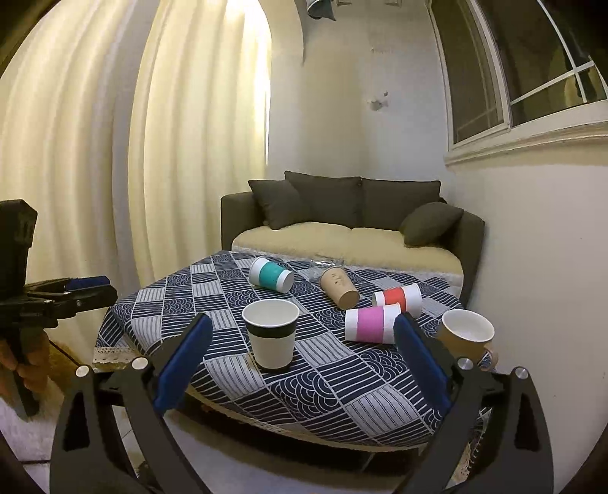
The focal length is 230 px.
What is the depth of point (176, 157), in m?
1.03
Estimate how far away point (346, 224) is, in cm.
151.0
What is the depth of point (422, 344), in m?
0.08
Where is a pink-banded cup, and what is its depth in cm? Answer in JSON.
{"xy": [372, 323], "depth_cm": 34.7}
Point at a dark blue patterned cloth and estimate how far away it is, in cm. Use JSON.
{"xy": [342, 384], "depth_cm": 27.8}
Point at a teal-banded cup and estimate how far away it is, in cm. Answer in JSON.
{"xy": [271, 274], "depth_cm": 53.8}
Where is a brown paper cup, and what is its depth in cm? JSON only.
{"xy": [339, 287], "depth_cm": 48.0}
